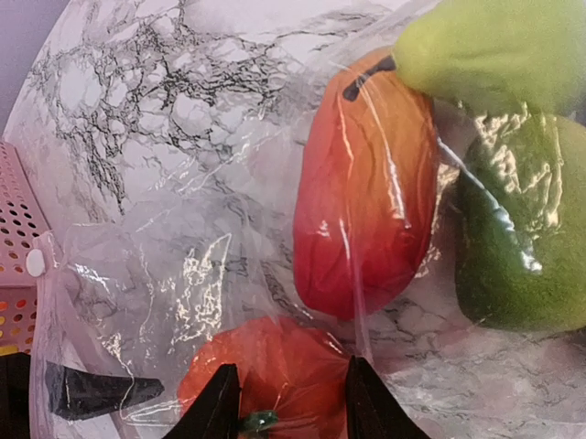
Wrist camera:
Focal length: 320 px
In a copy of this image mirrored left-to-right, is the orange pumpkin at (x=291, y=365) to the right or left of the green fruit at (x=493, y=57)?
a) left
b) right
b
Seen from the wrist camera, if the arm fetches the green fruit at (x=493, y=57) and brings it back to the gripper's starting point, is the trip back a move to the left?
a) yes
b) no
a
